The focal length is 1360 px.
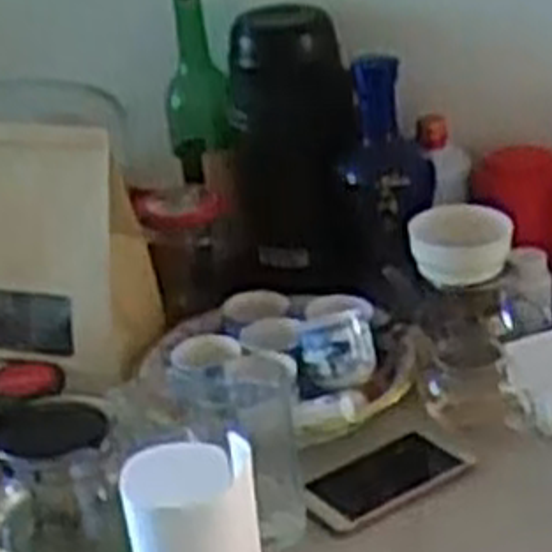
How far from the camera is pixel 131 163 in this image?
1.401 metres

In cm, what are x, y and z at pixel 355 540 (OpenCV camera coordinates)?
(5.8, 19.5, 99.1)

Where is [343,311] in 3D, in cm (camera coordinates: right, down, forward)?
(5.8, 3.1, 117.8)

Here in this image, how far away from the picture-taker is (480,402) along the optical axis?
43.59 inches

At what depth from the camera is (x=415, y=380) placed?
44.40 inches

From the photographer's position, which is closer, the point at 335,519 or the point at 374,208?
the point at 335,519

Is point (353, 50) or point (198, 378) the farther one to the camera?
point (353, 50)

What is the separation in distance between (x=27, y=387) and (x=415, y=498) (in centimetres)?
31.0

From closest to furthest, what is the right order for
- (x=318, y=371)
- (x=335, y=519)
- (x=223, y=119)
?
(x=335, y=519)
(x=318, y=371)
(x=223, y=119)

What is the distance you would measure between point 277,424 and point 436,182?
305 millimetres

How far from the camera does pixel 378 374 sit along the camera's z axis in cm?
116.9

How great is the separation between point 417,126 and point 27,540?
523 millimetres

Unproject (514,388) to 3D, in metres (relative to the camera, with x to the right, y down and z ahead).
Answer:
(0.194, 0.092, 1.103)

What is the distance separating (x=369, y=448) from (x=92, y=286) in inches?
11.69

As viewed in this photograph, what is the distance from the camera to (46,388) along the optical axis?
1.054m

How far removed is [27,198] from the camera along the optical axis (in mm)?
1163

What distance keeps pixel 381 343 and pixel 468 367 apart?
11.0 cm

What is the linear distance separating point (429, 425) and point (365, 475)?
0.068m

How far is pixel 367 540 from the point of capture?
39.11 inches

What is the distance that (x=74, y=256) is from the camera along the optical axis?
3.935ft

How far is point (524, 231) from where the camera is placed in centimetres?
123.2

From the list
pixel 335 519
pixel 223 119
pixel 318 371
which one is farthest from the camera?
pixel 223 119

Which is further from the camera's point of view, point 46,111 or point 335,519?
point 46,111
